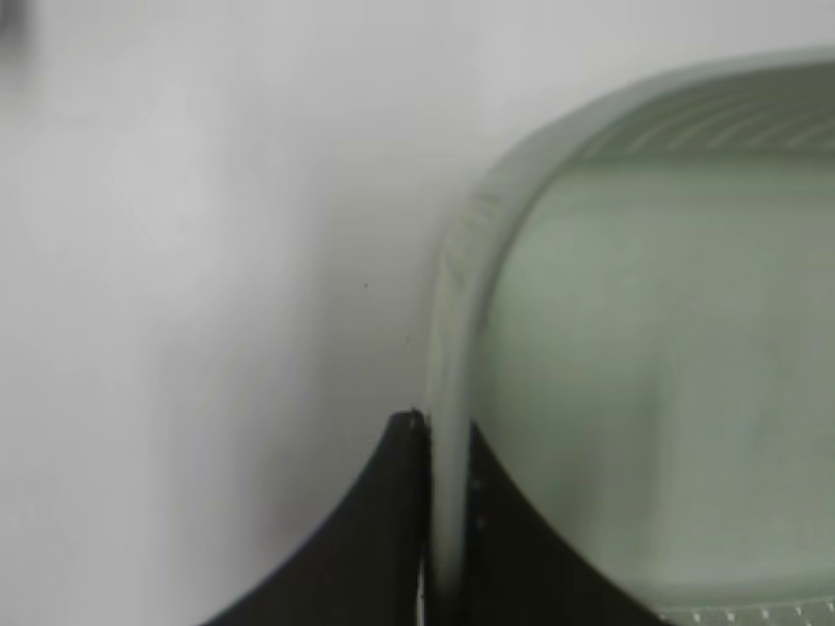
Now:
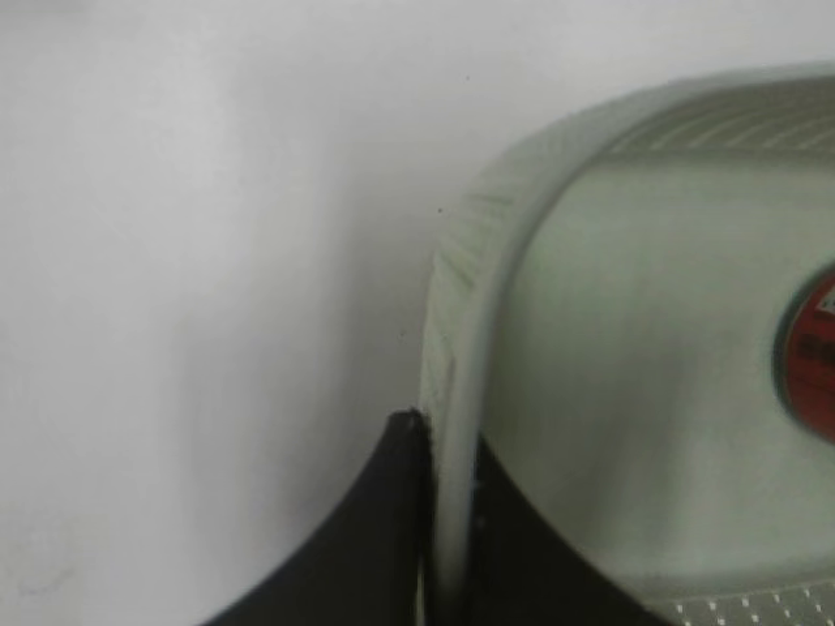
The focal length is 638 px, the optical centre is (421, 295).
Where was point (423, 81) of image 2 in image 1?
[345, 175]
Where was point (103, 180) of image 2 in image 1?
[50, 264]
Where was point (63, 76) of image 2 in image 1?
[15, 173]
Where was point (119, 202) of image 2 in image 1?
[64, 284]
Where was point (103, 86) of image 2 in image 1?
[52, 181]
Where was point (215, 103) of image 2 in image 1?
[156, 195]
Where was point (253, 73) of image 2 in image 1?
[191, 169]
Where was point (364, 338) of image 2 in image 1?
[295, 402]
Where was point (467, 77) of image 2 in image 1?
[385, 171]
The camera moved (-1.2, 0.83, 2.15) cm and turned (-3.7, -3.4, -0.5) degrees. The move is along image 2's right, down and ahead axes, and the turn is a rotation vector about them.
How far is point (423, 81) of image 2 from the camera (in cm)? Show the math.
Match in image 1: (345, 175)
Lens distortion: small
Corrected for the turn = (345, 175) rotated by (3.7, 3.4, 0.5) degrees = (384, 132)
Shift in y = 132 − 81 = 51 px
Pixels from centre = 132 − 295 = -163 px
Depth = (focal length × move down − pixels from centre × move ahead) / shift = (638 × 0.83 − (-163) × 2.15) / 51 = (529.54 − (-350.45)) / 51 = 879.99 / 51 = 17.3 cm
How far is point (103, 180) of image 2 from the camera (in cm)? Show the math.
Match in image 1: (50, 264)
Lens distortion: small
Corrected for the turn = (50, 264) rotated by (3.7, 3.4, 0.5) degrees = (98, 221)
Shift in y = 221 − 180 = 41 px
Pixels from centre = 221 − 295 = -74 px
Depth = (focal length × move down − pixels from centre × move ahead) / shift = (638 × 0.83 − (-74) × 2.15) / 41 = (529.54 − (-159.1)) / 41 = 688.64 / 41 = 16.8 cm
